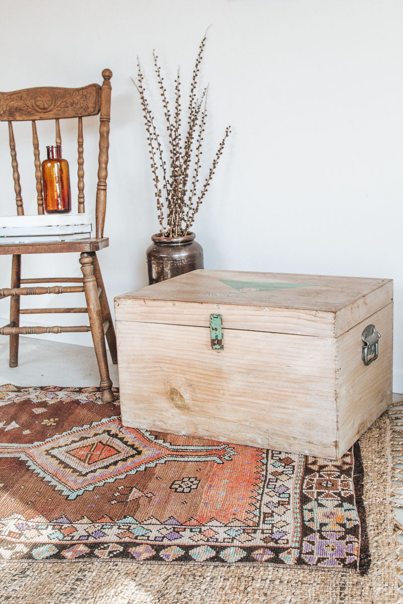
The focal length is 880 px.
which is bigger between the green painted metal latch and the chest lid
the chest lid
which is bigger between the wooden storage chest and the amber glass bottle
the wooden storage chest
What's the camera depth reading for the green painted metal latch? Round it.
2.2 m
Calculate the distance from the dark ceramic vase at pixel (173, 256) to the amber glass bottle at pixel (56, 181). Round it.
0.4 m
